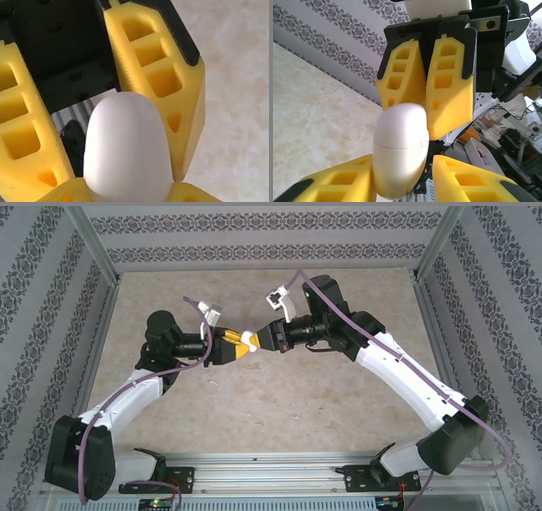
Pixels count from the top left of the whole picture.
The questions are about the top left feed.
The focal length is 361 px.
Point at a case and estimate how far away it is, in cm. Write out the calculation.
Location: (127, 184)
Edges: (89, 189), (172, 177)
Size in pixels = sqrt((172 - 89)^2 + (189 - 177)^2) = 84 px
Actual size: about 1.9 cm
Depth = focal length * actual size / size in pixels = 361 * 1.9 / 84 = 8.2 cm
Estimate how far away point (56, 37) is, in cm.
16.0
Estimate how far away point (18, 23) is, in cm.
14.8
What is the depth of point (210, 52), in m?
0.482
